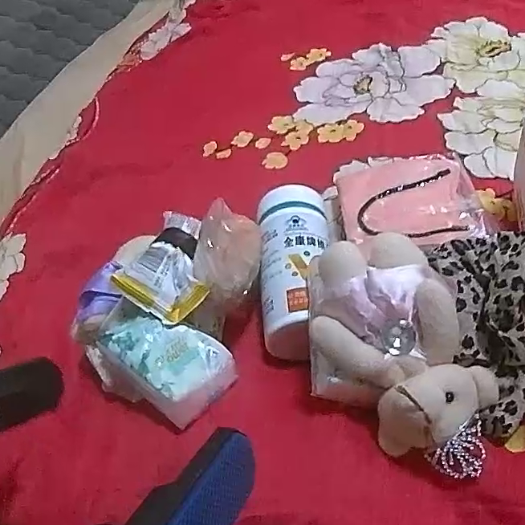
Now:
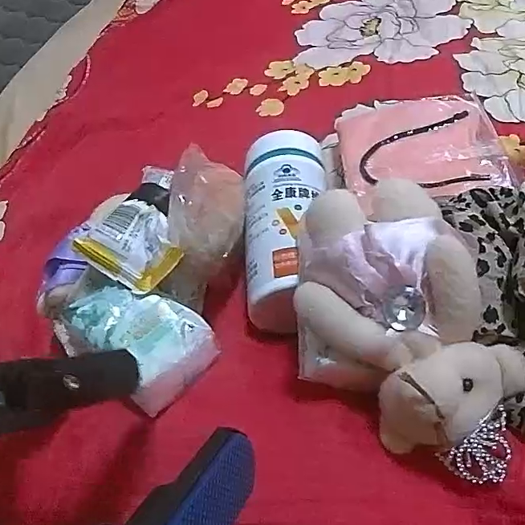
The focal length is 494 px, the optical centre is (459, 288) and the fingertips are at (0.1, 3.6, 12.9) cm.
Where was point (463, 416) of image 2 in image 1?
[446, 422]
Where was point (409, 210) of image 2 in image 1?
[401, 258]
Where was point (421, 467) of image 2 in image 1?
[412, 467]
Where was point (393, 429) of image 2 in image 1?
[389, 435]
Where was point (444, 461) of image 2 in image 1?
[431, 460]
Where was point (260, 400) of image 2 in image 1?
[275, 414]
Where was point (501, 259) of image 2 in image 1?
[476, 297]
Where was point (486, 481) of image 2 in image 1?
[466, 476]
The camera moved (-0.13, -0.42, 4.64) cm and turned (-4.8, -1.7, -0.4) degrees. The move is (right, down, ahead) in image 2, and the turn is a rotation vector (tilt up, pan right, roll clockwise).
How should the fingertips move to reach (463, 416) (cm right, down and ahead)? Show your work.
Match in image 1: (446, 422)
Lens distortion: small
Without the rotation = (446, 422) rotated by (4.8, 1.7, 0.4) degrees = (460, 378)
Shift in y = 378 − 416 = -38 px
Pixels from centre = 378 − 288 = 90 px
Depth = (focal length × move down − pixels from centre × move ahead) ÷ shift = (494 × (-0.42) − 90 × 4.64) ÷ (-38) = (-207.48 − 417.6) ÷ (-38) = -625.08 ÷ (-38) = 16.4 cm
Right of the camera = (x − centre x) × depth ÷ focal length = (463 − 459) × 16.4 ÷ 494 = 0.1 cm
Down from the camera = (y − centre y) × depth ÷ focal length = (416 − 288) × 16.4 ÷ 494 = 4.2 cm
Offset = (right, down, depth) − fingertips = (0.1, 4.2, 16.4) − (0.1, 3.6, 12.9) = (0.0, 0.6, 3.5) cm
Between the fingers? no
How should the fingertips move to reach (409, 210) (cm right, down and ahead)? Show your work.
Match in image 1: (401, 258)
Lens distortion: small
Without the rotation = (401, 258) rotated by (4.8, 1.7, 0.4) degrees = (416, 216)
Shift in x = 416 − 409 = 7 px, too small to triangulate
Depth by eye ≈ 18.6 cm
Right of the camera = (x − centre x) × depth ÷ focal length = (409 − 459) × 18.6 ÷ 494 = -1.9 cm
Down from the camera = (y − centre y) × depth ÷ focal length = (210 − 288) × 18.6 ÷ 494 = -2.9 cm
Offset = (right, down, depth) − fingertips = (-1.9, -2.9, 18.6) − (0.1, 3.6, 12.9) = (-2.0, -6.5, 5.7) cm
Between the fingers? no
